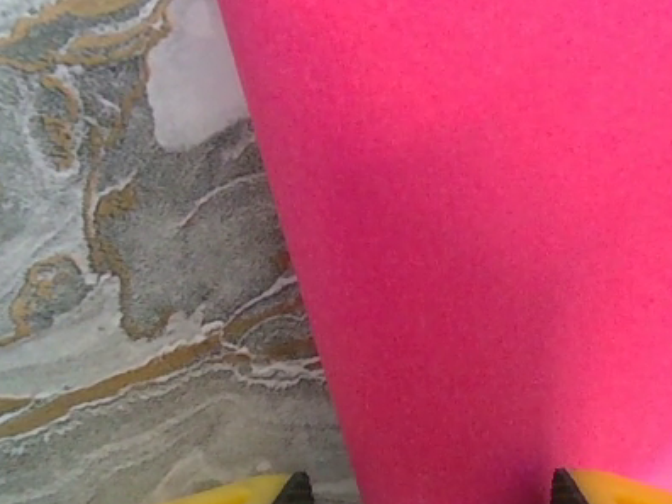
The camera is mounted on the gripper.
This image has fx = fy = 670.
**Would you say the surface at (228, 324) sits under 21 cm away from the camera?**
Yes

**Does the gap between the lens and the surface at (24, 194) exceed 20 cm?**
No

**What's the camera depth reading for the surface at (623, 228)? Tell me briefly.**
Around 9.3 cm.

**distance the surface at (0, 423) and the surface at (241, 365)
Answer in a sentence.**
That's roughly 2.9 cm.

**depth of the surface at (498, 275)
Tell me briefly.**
Approximately 8.9 cm.

